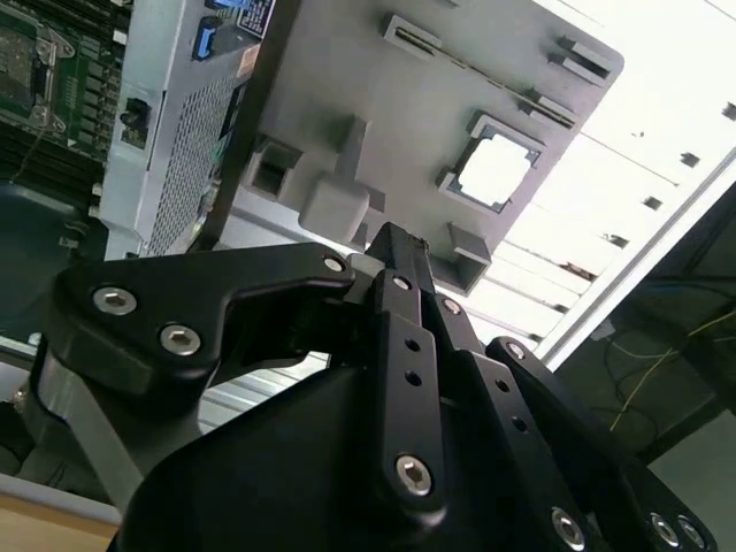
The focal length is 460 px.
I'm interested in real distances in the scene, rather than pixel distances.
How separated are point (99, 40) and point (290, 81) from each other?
0.421 feet

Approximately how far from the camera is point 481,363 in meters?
0.098

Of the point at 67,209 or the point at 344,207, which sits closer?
the point at 344,207

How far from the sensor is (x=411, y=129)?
0.338 meters

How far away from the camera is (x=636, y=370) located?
4.883 feet

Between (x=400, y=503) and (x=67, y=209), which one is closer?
(x=400, y=503)

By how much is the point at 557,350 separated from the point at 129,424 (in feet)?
1.476

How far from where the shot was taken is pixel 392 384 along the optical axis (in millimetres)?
78

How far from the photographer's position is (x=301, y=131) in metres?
0.342

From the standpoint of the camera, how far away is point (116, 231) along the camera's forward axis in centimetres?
22.2

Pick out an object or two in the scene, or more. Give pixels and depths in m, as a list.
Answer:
- tray [380, 104]: 0.329 m

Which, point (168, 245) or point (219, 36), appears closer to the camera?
point (219, 36)

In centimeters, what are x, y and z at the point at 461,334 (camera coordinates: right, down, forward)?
(2.4, 1.5, 11.4)

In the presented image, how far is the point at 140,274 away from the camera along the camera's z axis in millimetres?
79

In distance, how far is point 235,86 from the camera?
0.934 ft

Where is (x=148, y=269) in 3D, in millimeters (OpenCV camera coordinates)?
(-39, -1, 81)

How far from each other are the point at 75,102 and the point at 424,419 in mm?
364

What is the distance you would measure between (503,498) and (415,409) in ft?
0.062
